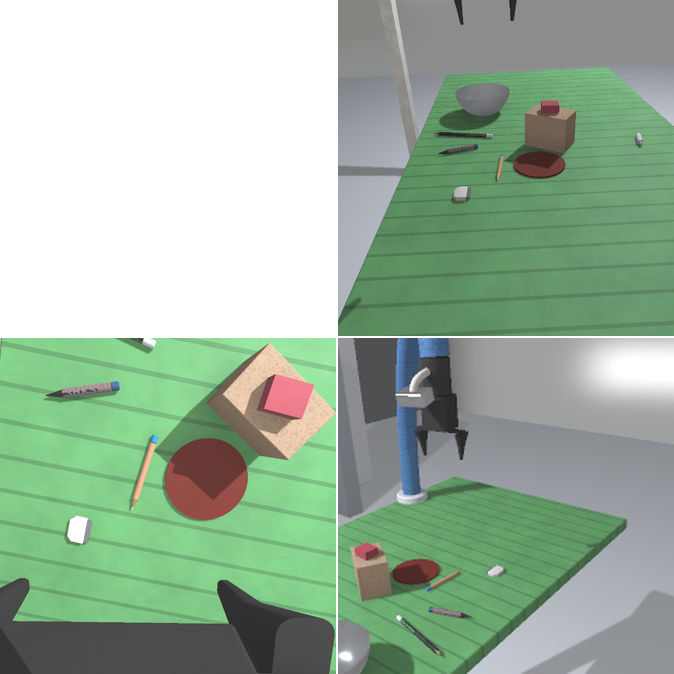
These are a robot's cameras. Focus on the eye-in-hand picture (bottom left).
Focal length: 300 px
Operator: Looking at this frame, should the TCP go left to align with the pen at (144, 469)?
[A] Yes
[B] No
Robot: [B]
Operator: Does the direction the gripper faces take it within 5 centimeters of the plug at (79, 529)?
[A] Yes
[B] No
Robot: [B]
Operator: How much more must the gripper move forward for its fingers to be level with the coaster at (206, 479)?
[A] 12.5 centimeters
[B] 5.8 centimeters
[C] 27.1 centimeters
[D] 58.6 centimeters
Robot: [C]
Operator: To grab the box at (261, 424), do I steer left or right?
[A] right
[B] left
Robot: [A]
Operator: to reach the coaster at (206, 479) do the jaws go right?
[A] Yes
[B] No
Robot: [A]
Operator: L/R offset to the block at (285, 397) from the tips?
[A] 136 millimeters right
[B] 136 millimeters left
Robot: [A]
